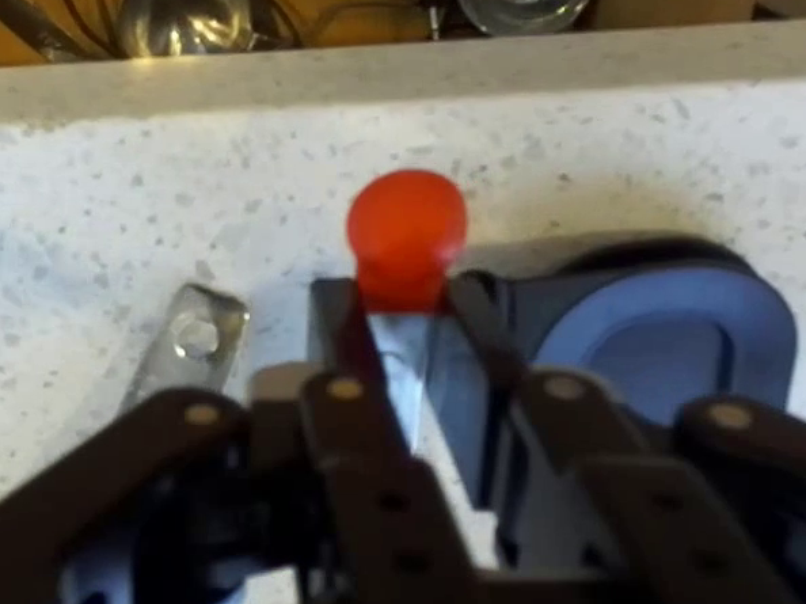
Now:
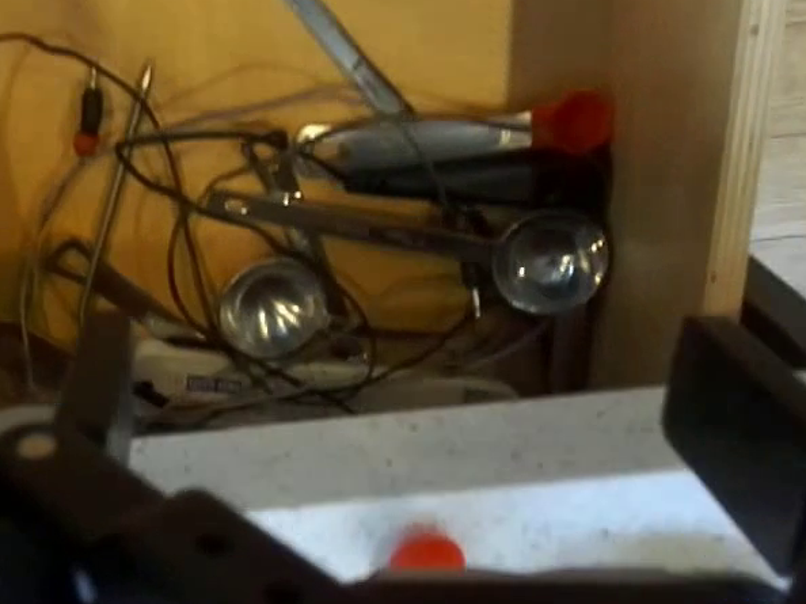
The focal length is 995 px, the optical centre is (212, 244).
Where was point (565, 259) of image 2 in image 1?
out of view
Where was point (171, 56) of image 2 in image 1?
out of view
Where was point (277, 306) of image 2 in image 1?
[193, 22]
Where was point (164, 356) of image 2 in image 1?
hidden
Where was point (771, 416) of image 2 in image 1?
on the gripper
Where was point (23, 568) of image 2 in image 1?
on the gripper
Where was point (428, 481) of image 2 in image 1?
[327, 101]
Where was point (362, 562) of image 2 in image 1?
[237, 214]
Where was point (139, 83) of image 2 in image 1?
out of view
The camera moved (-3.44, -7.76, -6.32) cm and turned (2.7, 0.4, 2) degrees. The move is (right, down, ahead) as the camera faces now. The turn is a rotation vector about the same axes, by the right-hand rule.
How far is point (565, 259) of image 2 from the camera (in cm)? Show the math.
Match in image 1: out of view, so can't triangulate
Depth: about 36.6 cm
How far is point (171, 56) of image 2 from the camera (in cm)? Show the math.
Match in image 1: out of view, so can't triangulate
Depth: about 35.1 cm
